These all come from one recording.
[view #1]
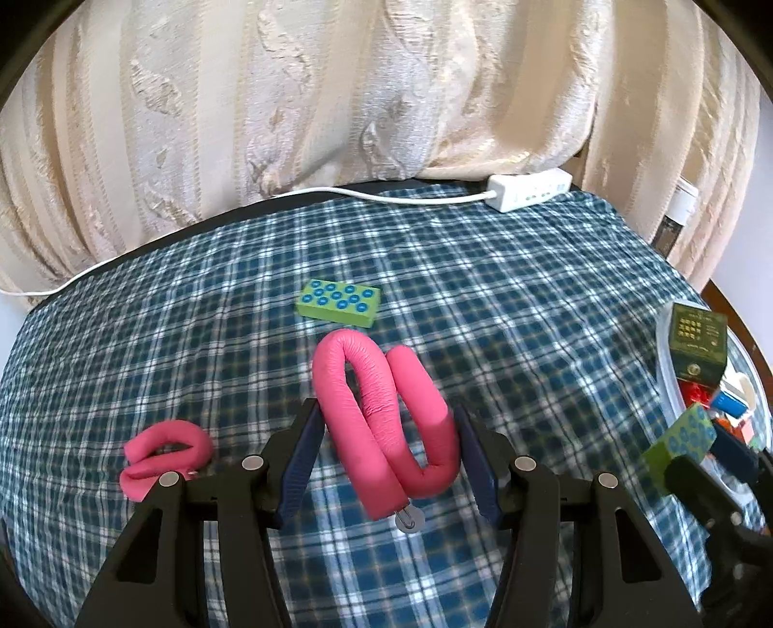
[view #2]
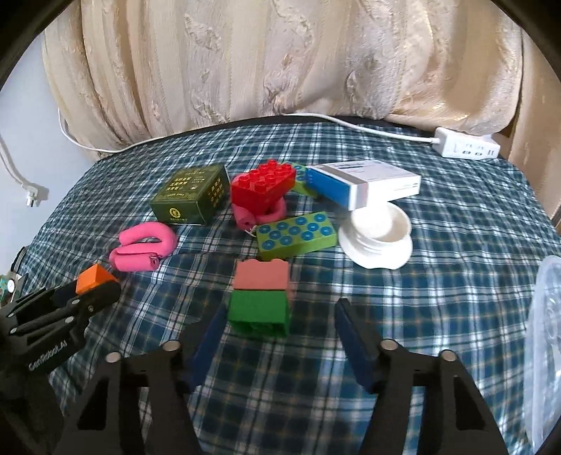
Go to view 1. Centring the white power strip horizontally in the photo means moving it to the left.
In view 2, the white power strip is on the right.
